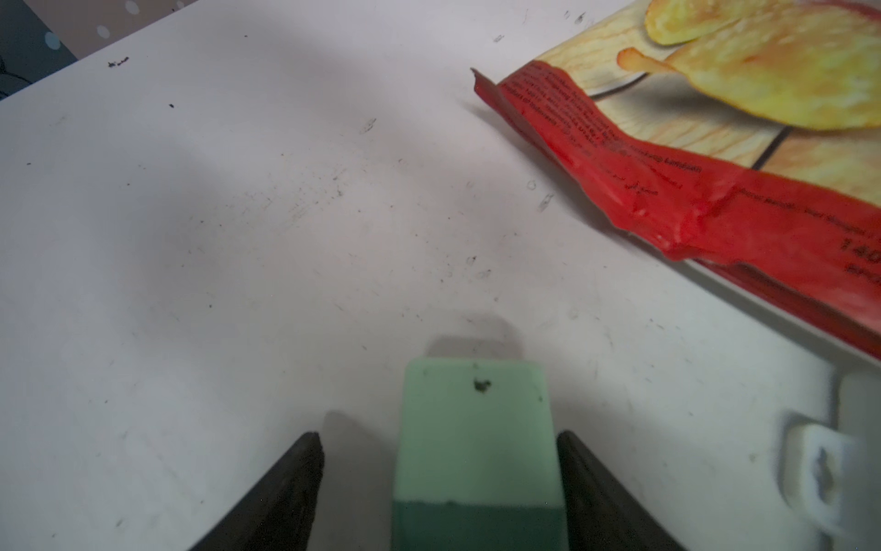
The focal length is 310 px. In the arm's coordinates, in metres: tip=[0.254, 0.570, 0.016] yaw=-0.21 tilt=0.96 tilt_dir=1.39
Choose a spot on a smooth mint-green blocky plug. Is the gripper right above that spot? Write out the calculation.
Smooth mint-green blocky plug: at (476, 430)
Where the gripper would land: (435, 447)
Offset right in the image ~ 0.011 m
Offset up in the image ~ 0.003 m
Image right, in the arm's axes = (cos(yaw), sin(yaw)) = (cos(-0.21), sin(-0.21)) = (0.978, -0.208)
Image up, in the arm's axes = (-sin(yaw), cos(yaw)) = (0.208, 0.978)
Move = offset right * image right + offset up * image up = 0.011 * (0.978, -0.208) + 0.003 * (0.208, 0.978) = (0.011, 0.001) m
Target = tip + move = (0.254, 0.570) + (0.011, 0.001) = (0.265, 0.571) m
Length of the move = sqrt(0.011**2 + 0.001**2) = 0.011 m
Lined up (within 0.02 m)? 0.011 < 0.02, so yes
